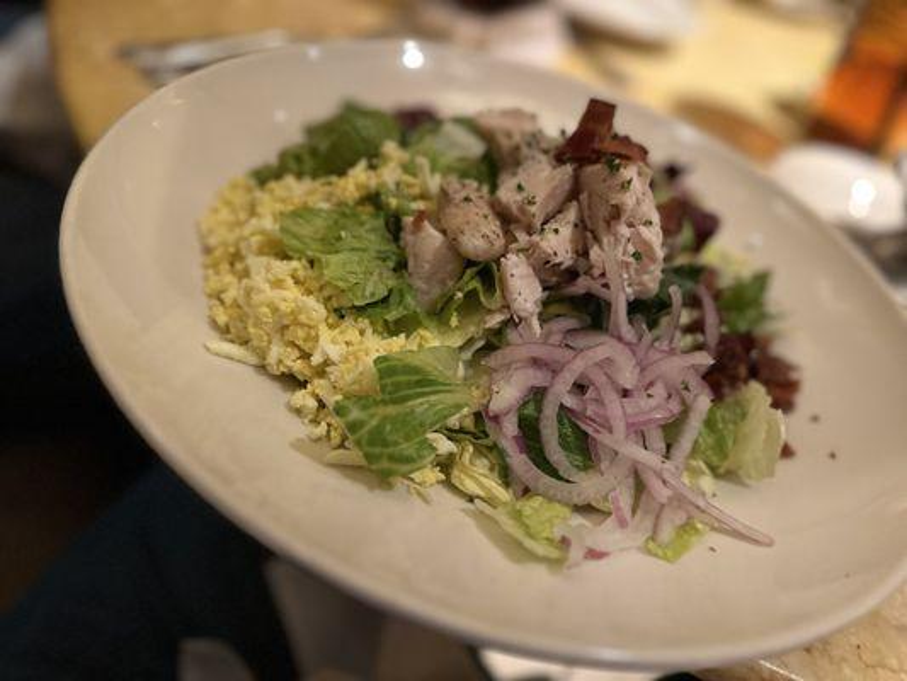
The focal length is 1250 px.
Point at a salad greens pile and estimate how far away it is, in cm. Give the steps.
Position in the image: (446, 373)
Opposite edges: (252, 174), (707, 491)
Size in pixels = √((707 − 252)² + (491 − 174)²) = 555 px
True size ≈ 17.6 cm
Depth = focal length × true size / size in pixels = 1250 × 17.6 / 555 = 39.6 cm
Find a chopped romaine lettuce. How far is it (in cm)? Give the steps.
Position in the image: (334, 145)
Opposite edges: (254, 177), (395, 120)
Size in pixels = √((395 − 254)² + (177 − 120)²) = 152 px
True size ≈ 5.6 cm
Depth = focal length × true size / size in pixels = 1250 × 5.6 / 152 = 46.1 cm
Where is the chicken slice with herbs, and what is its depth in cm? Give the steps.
Position in the image: (623, 222)
Opposite edges: (606, 159), (644, 297)
Size in pixels = √((644 − 606)² + (297 − 159)²) = 143 px
True size ≈ 4.5 cm
Depth = focal length × true size / size in pixels = 1250 × 4.5 / 143 = 39.3 cm
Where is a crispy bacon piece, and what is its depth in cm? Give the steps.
Position in the image: (752, 366)
Opposite edges: (715, 353), (798, 389)
Size in pixels = √((798 − 715)² + (389 − 353)²) = 90 px
True size ≈ 3.2 cm
Depth = focal length × true size / size in pixels = 1250 × 3.2 / 90 = 44.4 cm
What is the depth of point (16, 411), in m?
0.548
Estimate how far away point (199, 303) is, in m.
0.394
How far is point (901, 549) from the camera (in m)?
0.364
